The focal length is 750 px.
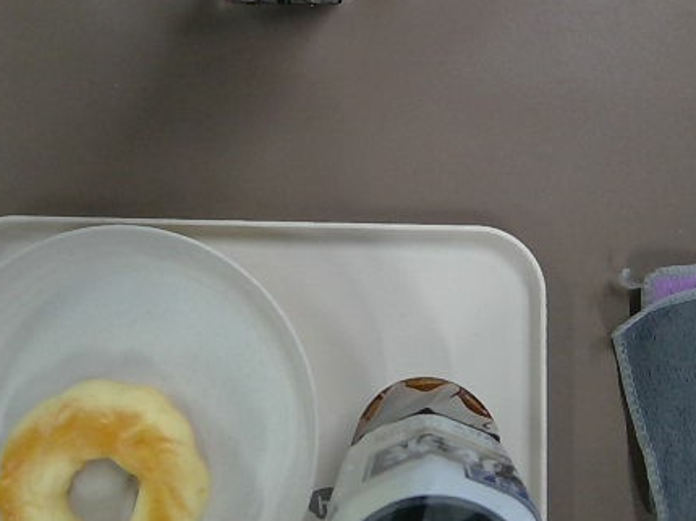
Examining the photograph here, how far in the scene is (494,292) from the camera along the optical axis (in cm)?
38.6

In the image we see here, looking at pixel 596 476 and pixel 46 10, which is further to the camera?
pixel 46 10

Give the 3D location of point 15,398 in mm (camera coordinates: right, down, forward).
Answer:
(-171, 71, 397)

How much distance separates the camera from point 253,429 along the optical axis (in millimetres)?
387

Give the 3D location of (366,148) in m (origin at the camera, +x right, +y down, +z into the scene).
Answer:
(0.010, -0.060, 0.394)

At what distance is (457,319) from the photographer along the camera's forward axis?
0.387m

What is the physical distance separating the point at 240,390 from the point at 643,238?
8.74 inches

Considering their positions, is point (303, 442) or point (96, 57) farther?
point (96, 57)

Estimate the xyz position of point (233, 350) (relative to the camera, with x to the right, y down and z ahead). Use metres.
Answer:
(-0.058, 0.046, 0.388)

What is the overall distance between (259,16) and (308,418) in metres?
0.213

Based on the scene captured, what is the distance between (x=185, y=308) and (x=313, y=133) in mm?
113

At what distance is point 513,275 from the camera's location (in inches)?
15.18

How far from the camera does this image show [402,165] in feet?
1.289

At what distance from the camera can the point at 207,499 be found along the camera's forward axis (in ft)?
1.270

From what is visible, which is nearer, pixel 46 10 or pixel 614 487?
pixel 614 487

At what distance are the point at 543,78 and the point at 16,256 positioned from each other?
284 mm

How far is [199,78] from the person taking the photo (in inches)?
15.78

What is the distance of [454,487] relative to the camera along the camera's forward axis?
0.210 meters

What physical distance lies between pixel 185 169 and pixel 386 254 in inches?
4.57

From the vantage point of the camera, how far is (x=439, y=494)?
20.6 centimetres

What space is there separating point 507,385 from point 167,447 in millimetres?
169
